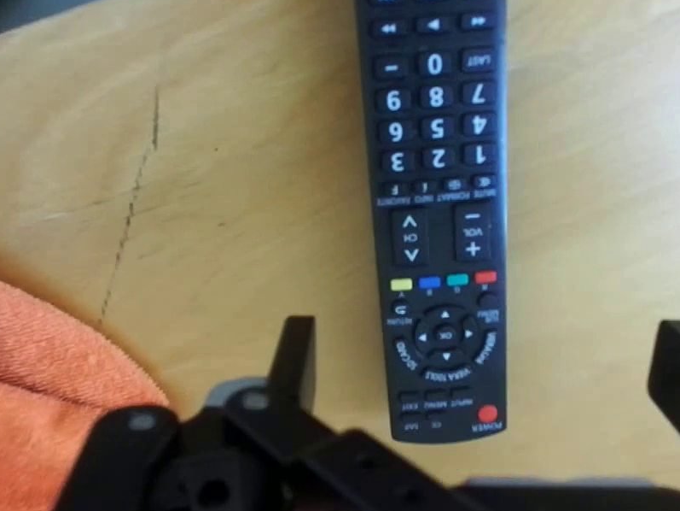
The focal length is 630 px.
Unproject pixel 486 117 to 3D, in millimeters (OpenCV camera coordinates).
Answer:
(50, -47, 214)

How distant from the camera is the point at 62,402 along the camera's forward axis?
0.27 meters

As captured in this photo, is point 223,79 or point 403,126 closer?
point 403,126

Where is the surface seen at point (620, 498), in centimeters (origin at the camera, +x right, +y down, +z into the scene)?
(4.2, 3.6, 9.1)

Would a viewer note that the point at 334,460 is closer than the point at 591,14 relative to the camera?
Yes

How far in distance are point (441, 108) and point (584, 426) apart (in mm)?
170

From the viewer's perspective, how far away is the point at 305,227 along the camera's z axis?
0.26 metres

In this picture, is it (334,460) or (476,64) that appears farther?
(476,64)

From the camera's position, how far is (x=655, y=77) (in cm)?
23.6

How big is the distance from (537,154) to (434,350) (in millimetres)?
88

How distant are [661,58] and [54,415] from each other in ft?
0.91

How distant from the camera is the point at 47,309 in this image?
0.26 meters

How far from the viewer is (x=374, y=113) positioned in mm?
216

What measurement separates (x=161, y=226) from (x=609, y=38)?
18.8cm

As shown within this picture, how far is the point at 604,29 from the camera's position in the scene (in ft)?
0.76

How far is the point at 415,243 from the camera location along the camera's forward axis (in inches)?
8.98

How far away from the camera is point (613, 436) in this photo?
0.955ft
